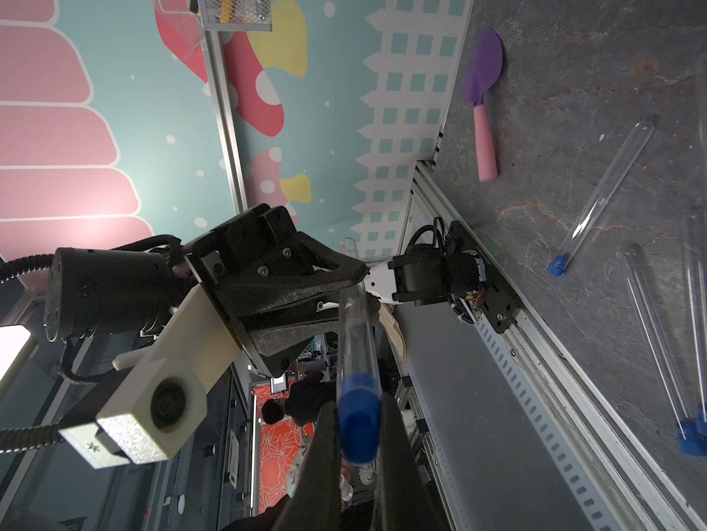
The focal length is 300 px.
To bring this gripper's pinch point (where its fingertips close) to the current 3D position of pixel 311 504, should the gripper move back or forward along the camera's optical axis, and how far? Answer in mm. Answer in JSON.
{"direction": "back", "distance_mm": 33}

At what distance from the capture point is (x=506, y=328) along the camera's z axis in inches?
17.52

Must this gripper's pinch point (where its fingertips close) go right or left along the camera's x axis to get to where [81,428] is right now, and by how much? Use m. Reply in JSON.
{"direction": "left", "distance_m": 0.114}

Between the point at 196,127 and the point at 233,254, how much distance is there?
502 mm

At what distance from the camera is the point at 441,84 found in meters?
0.606

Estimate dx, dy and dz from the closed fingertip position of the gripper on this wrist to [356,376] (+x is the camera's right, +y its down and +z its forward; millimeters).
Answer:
(0, -16, -3)

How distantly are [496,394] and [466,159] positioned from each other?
1.221 ft

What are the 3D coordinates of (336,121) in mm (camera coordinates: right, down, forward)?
(-35, -279, 610)

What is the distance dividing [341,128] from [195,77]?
278mm

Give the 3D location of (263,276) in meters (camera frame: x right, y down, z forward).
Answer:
(-0.054, 0.006, 0.180)

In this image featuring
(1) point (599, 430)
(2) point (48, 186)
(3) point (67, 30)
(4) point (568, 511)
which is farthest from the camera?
(2) point (48, 186)

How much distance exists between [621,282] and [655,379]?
8.2 centimetres

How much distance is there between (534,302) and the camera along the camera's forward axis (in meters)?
0.395

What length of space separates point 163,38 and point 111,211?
354 mm

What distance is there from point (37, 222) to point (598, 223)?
96.5 centimetres

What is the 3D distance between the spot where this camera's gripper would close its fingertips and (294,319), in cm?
9.5

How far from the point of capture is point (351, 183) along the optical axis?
0.708m

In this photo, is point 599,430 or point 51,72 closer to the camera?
point 599,430

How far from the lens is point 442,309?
64.8cm

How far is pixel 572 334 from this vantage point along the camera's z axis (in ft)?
1.130

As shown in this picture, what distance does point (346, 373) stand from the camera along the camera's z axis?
0.314ft

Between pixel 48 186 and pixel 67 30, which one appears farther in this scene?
pixel 48 186

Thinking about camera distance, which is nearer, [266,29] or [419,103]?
[266,29]

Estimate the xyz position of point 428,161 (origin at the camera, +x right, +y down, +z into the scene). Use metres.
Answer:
(0.178, -0.231, 0.699)

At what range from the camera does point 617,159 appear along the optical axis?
0.278 metres

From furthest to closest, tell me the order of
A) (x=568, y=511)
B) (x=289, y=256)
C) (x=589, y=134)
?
(x=568, y=511) > (x=589, y=134) > (x=289, y=256)

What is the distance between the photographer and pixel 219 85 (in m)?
0.510
